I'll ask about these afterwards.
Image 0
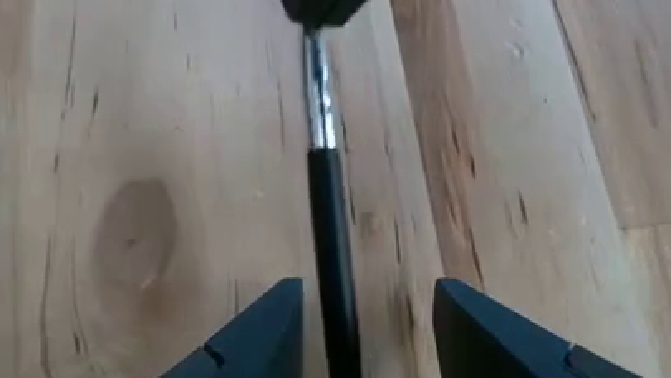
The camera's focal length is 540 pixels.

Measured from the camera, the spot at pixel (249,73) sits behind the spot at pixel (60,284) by 0.021 m.
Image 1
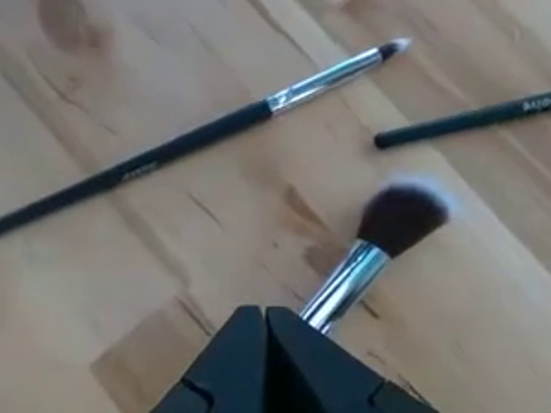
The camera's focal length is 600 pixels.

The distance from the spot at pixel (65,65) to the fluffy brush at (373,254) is 0.121 m.
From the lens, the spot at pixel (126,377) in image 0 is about 0.103 m away.
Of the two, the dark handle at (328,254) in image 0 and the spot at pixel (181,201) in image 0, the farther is the spot at pixel (181,201) in image 0.
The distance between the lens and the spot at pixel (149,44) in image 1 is 0.205 m.
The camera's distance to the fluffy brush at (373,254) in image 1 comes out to 0.183 m.
